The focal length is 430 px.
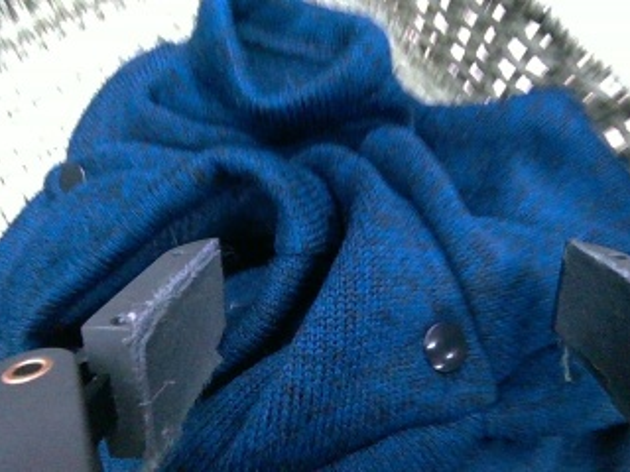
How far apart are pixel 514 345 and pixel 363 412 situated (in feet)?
0.144

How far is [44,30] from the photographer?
0.219 m

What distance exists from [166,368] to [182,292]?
13 mm

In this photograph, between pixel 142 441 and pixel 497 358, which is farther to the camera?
pixel 497 358

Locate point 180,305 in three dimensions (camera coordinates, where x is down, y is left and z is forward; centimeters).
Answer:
(1.2, 2.4, 7.8)

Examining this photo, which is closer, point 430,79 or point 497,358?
point 497,358

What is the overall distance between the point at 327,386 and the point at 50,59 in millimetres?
210

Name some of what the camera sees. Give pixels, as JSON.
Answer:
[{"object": "garment", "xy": [369, 225]}]

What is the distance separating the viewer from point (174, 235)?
130 mm

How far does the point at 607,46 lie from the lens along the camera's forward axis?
0.196m

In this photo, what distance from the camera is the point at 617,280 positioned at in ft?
0.237

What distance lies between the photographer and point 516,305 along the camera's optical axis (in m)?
0.107

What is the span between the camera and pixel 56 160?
0.199 meters

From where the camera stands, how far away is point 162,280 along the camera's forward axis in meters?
0.078

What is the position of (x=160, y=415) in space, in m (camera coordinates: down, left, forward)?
(0.029, 0.025, 0.071)

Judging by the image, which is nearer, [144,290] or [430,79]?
[144,290]

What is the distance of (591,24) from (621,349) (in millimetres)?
198

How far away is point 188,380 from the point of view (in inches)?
3.20
